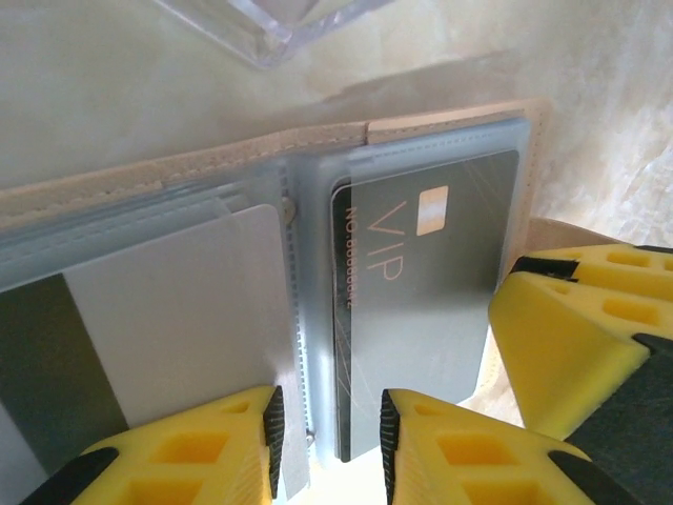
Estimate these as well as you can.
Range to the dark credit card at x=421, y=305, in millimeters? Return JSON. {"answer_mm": 105}
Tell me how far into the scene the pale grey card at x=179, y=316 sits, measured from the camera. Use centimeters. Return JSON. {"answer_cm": 6.9}
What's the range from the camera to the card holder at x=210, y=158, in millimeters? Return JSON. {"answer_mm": 75}
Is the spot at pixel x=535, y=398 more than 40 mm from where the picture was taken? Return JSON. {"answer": true}
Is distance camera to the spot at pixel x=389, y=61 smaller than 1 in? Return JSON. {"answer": false}
